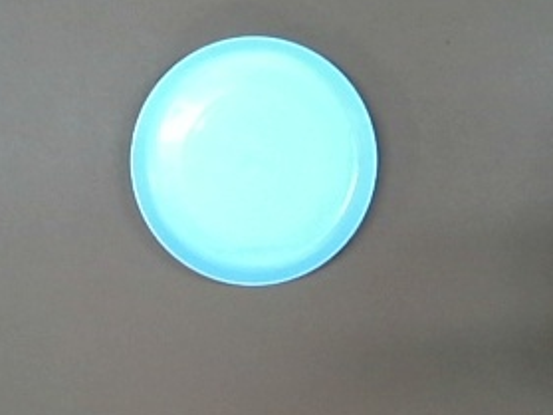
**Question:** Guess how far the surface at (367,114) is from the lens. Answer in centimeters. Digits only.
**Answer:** 58.1

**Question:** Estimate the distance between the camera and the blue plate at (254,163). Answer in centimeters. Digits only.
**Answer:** 59.4

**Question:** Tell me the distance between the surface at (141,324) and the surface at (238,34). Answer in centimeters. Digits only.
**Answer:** 23.7

